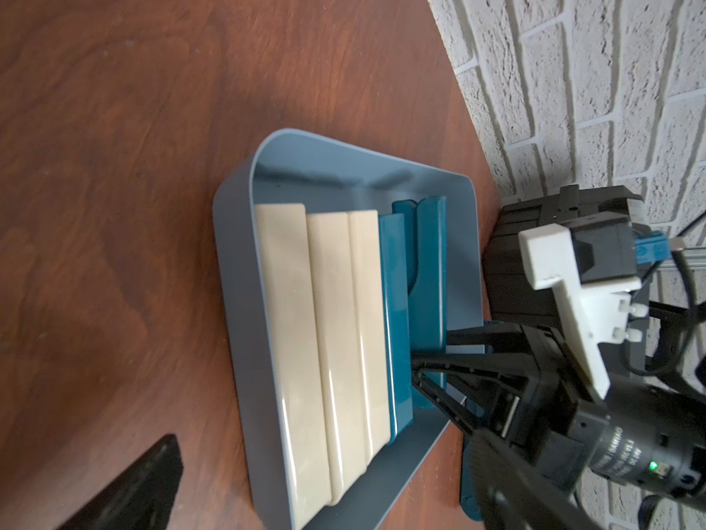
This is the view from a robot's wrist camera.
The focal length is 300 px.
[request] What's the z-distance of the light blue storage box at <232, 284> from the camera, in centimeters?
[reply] 12.0 cm
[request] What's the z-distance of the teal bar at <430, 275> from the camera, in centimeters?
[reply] 23.3 cm
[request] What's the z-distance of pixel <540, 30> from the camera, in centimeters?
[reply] 38.6 cm
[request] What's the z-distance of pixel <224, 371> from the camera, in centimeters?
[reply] 13.2 cm
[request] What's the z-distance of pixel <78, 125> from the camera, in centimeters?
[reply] 9.4 cm
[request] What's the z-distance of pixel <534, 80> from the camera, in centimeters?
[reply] 43.8 cm
